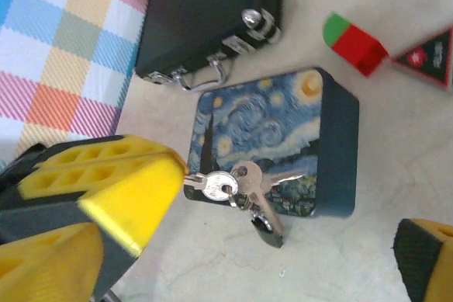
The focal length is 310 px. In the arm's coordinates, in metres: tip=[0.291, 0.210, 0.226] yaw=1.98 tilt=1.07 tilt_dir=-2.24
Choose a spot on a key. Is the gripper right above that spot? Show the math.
Key: at (193, 181)
Going straight down, the gripper lands at: (424, 249)
Error right in the image ≈ -0.042 m
Error up in the image ≈ 0.027 m
Image right, in the arm's axes = (cos(yaw), sin(yaw)) = (cos(1.98), sin(1.98)) = (-0.398, 0.917)
Image up, in the arm's axes = (-sin(yaw), cos(yaw)) = (-0.917, -0.398)
Move = error right × image right + error up × image up = -0.042 × (-0.398, 0.917) + 0.027 × (-0.917, -0.398) = (-0.008, -0.049) m
Goal = tip + move = (0.291, 0.210) + (-0.008, -0.049) = (0.283, 0.161) m
Distance to move = √((-0.008)² + (-0.049)²) = 0.050 m
Lined up (within 0.02 m)? 0.050 ≥ 0.02, so no
